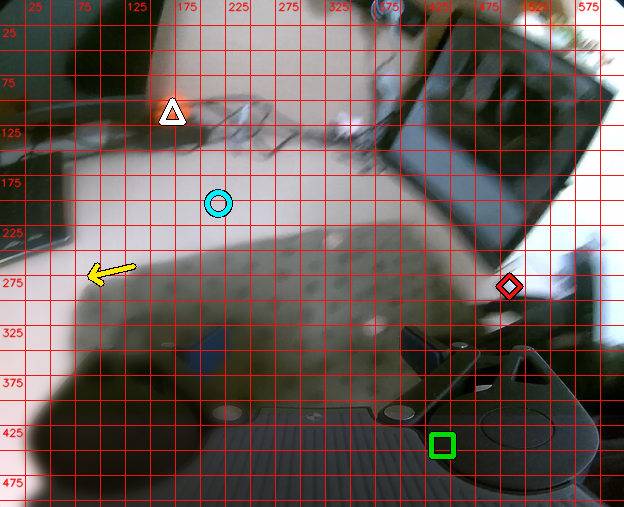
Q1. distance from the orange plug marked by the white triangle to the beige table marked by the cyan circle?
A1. 162 millimetres

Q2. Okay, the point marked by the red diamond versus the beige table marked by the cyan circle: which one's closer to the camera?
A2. the beige table marked by the cyan circle

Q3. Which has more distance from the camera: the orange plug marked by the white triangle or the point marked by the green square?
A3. the orange plug marked by the white triangle

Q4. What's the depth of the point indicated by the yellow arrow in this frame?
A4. 192 millimetres

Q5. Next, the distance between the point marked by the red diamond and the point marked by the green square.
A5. 516 millimetres

